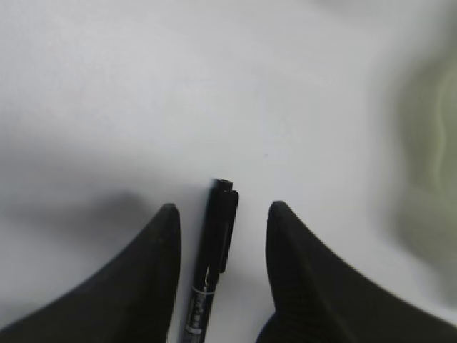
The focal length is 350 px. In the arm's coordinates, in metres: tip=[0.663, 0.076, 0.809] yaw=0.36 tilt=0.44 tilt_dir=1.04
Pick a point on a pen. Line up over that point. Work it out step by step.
Pen: pixel (213, 258)
Going straight down, the gripper lands at: (194, 202)
Gap right in the picture ≈ 0.005 m
Gap up in the picture ≈ -0.023 m
Picture right, in the arm's axes = (cos(yaw), sin(yaw)) = (cos(0.36), sin(0.36)) = (0.936, 0.352)
Picture up, in the arm's axes = (-sin(yaw), cos(yaw)) = (-0.352, 0.936)
Move = gap right × picture right + gap up × picture up = 0.005 × (0.936, 0.352) + (-0.023) × (-0.352, 0.936) = (0.013, -0.020) m
Goal = tip + move = (0.663, 0.076) + (0.013, -0.020) = (0.676, 0.056) m
Distance to move = √(0.013² + (-0.020)²) = 0.024 m
Lined up to begin with (within 0.02 m)? 0.024 ≥ 0.02, so no
